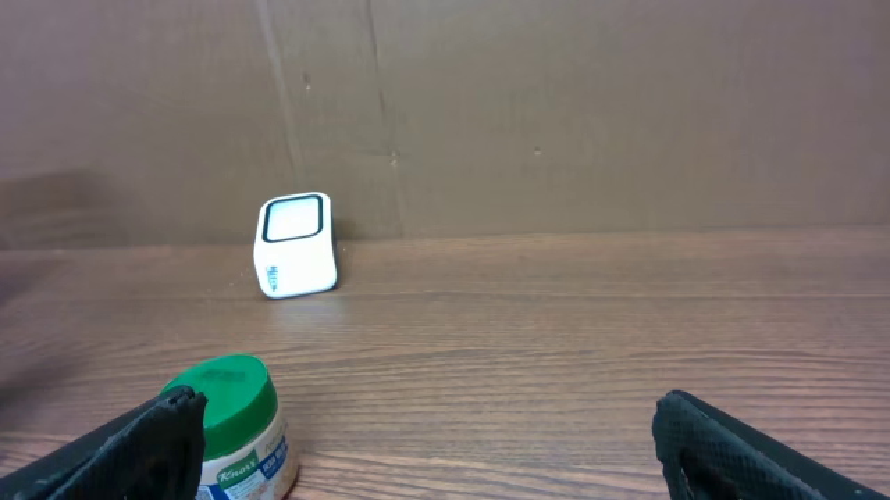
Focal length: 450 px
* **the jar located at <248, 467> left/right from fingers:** Left 4.4 in
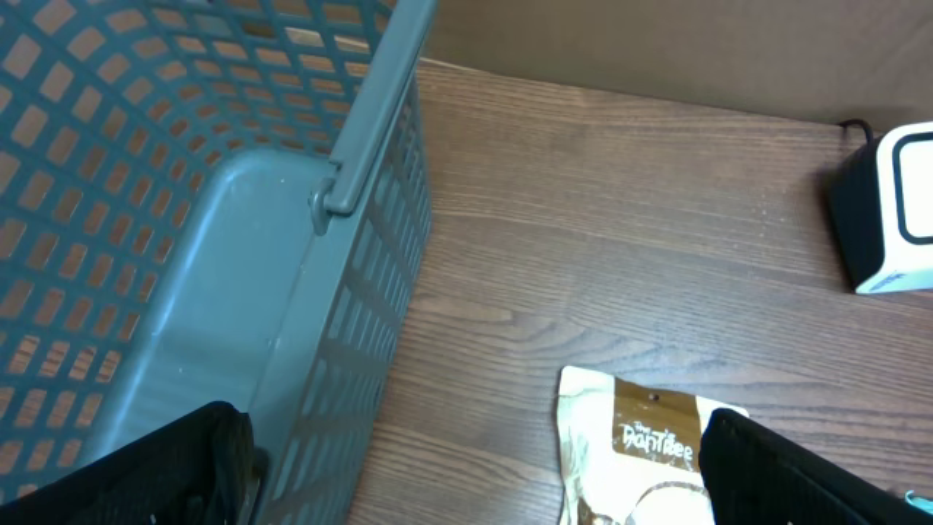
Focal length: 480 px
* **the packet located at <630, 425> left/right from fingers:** Right 5.0 in
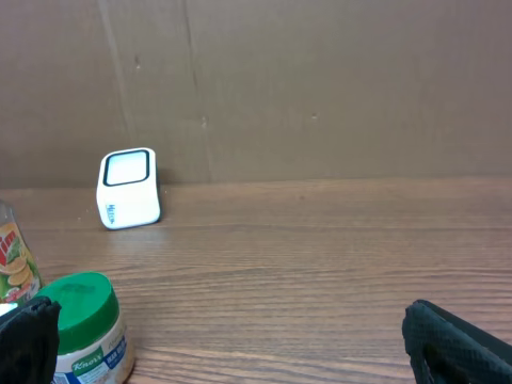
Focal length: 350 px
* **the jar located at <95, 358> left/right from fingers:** Left 4.3 in
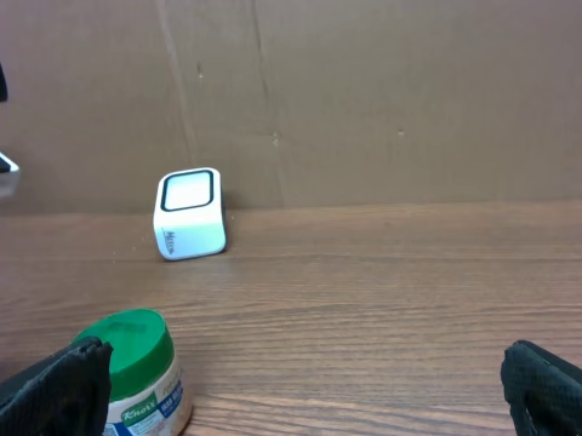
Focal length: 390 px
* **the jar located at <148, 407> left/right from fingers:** Left 4.4 in
